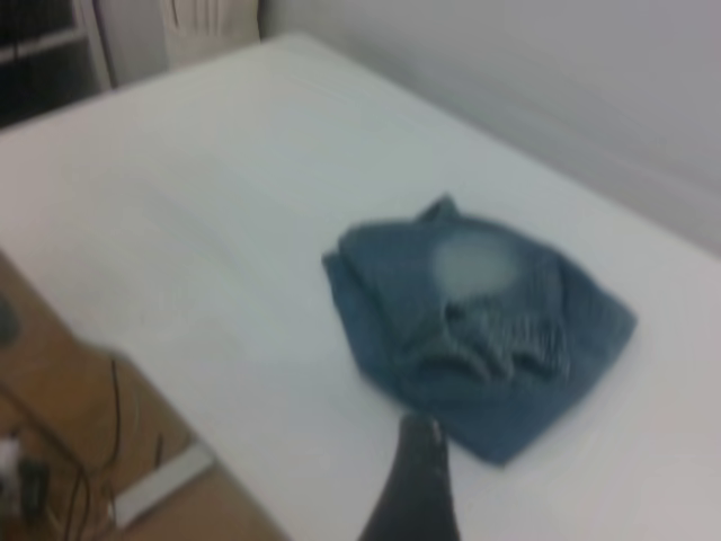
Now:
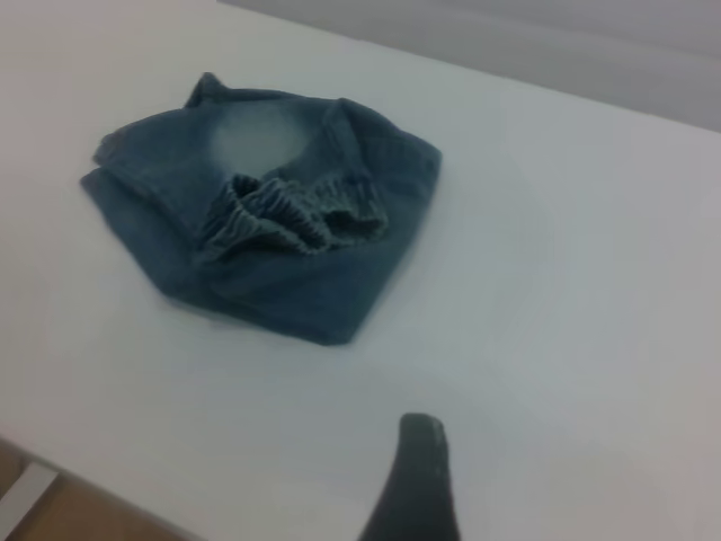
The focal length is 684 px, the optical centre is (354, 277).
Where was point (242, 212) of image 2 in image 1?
[447, 335]
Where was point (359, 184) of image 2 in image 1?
[553, 330]
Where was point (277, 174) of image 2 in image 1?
[482, 300]
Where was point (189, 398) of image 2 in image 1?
[358, 469]
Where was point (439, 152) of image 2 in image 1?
[636, 319]
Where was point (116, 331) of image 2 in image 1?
[317, 392]
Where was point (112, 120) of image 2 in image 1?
[359, 211]
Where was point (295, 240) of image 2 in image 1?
[483, 369]
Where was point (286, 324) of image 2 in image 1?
[454, 435]
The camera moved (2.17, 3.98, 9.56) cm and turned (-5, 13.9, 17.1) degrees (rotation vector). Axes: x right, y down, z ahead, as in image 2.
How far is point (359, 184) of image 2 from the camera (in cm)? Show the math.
Match in image 1: (553, 330)
Lens distortion: small
With the camera's turn undone = (553, 330) rotated by (5, -13.9, -17.1) degrees = (382, 236)
Shift in y = 236 - 184 = 52 px
Pixels from centre = 236 - 277 = -41 px
Depth = (focal length × move down - pixels from centre × move ahead) / shift = (684 × 3.98 - (-41) × 9.56) / 52 = (2722.32 - (-391.96)) / 52 = 3114.28 / 52 = 59.9 cm
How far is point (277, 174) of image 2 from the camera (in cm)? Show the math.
Match in image 1: (482, 300)
Lens distortion: small
With the camera's turn undone = (482, 300) rotated by (5, -13.9, -17.1) degrees = (309, 227)
Shift in y = 227 - 174 = 53 px
Pixels from centre = 227 - 277 = -50 px
Depth = (focal length × move down - pixels from centre × move ahead) / shift = (684 × 3.98 - (-50) × 9.56) / 53 = (2722.32 - (-478)) / 53 = 3200.32 / 53 = 60.4 cm
